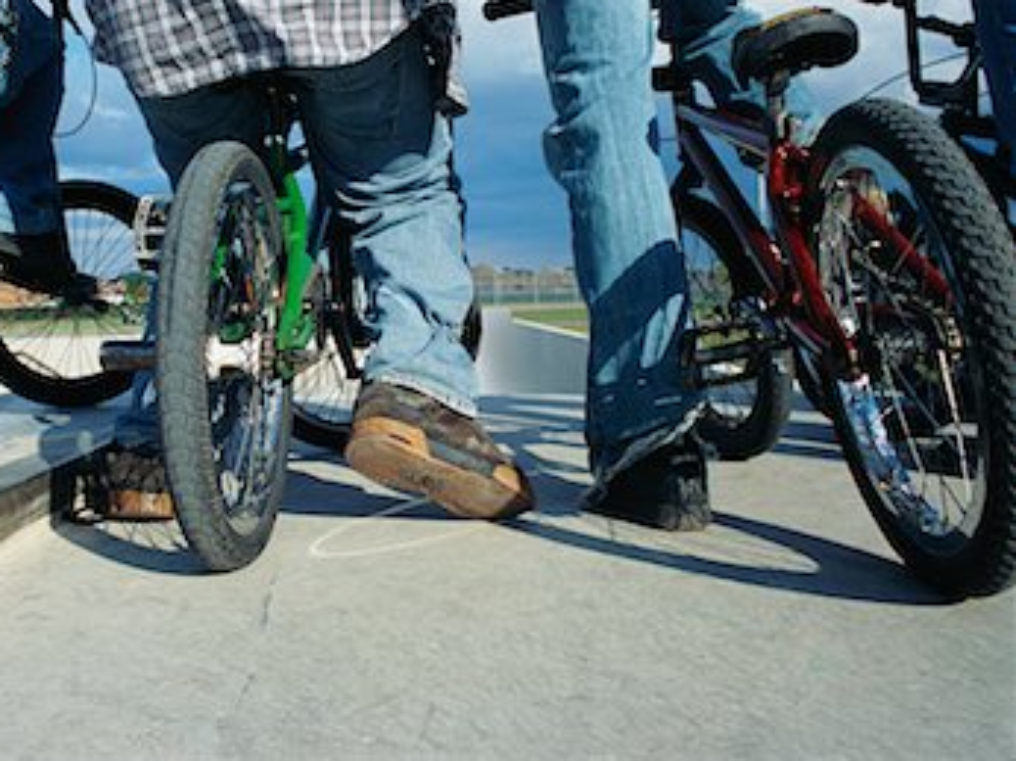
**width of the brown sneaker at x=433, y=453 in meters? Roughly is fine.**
0.1 m

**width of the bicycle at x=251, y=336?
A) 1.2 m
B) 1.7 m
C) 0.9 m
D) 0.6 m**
D

